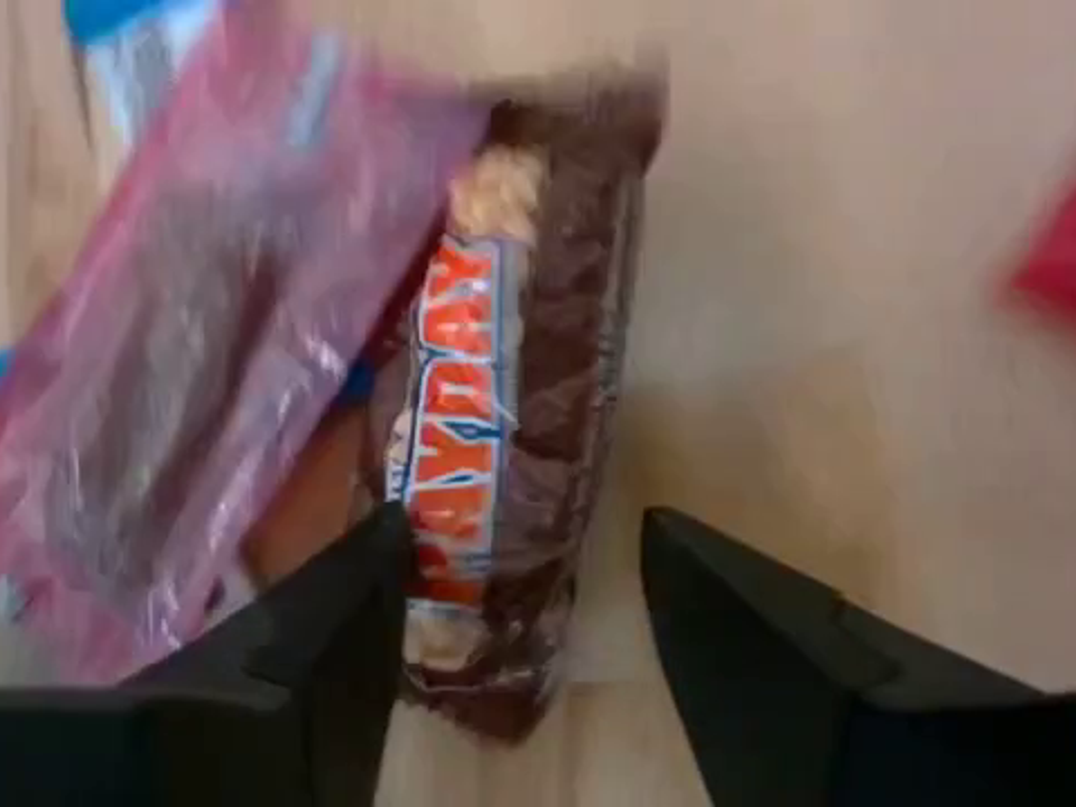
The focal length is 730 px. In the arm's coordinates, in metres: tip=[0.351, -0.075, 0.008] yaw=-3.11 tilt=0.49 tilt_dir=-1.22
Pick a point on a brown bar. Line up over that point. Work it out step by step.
Brown bar: pixel (509, 384)
Going straight down, the gripper lands at: (528, 536)
Error right in the image ≈ -0.002 m
Error up in the image ≈ 0.022 m
Image right, in the arm's axes = (cos(yaw), sin(yaw)) = (cos(-3.11), sin(-3.11)) = (-1.000, -0.032)
Image up, in the arm's axes = (-sin(yaw), cos(yaw)) = (0.032, -1.000)
Move = error right · image right + error up · image up = -0.002 · (-1.000, -0.032) + 0.022 · (0.032, -1.000) = (0.003, -0.022) m
Target = tip + move = (0.351, -0.075) + (0.003, -0.022) = (0.354, -0.097) m
Length of the move = √(0.003² + (-0.022)²) = 0.022 m
Lined up before moving (within 0.02 m)? 0.022 ≥ 0.02, so no
